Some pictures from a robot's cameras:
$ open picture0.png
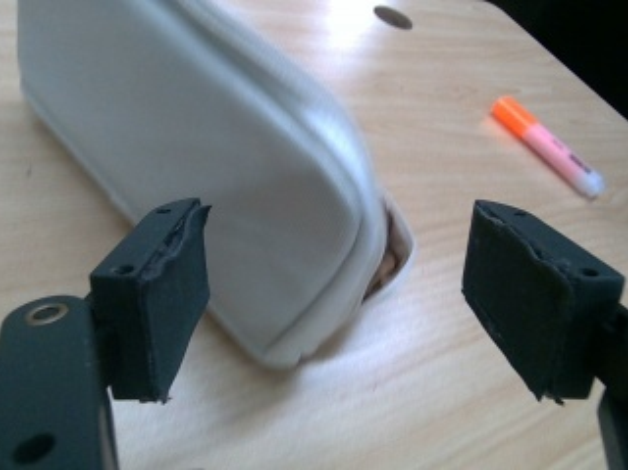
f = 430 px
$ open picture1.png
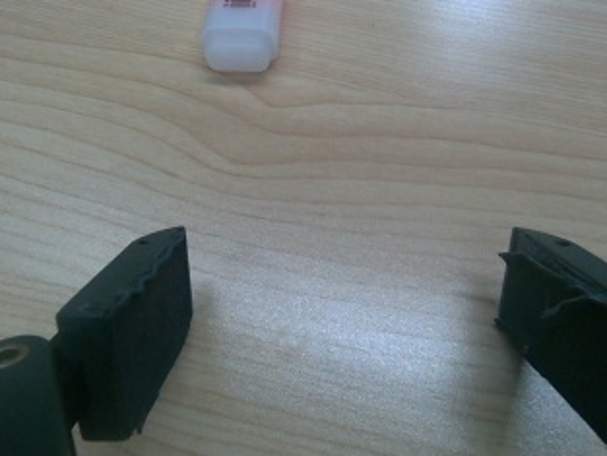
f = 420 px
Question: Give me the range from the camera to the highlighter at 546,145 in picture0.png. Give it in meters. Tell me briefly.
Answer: 0.383 m, roughly.

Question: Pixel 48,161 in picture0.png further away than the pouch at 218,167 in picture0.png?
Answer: Yes.

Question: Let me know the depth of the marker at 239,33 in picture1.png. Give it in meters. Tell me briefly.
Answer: Estimated at 0.135 m.

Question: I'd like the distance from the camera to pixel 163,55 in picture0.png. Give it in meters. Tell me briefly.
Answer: 0.157 m from the camera.

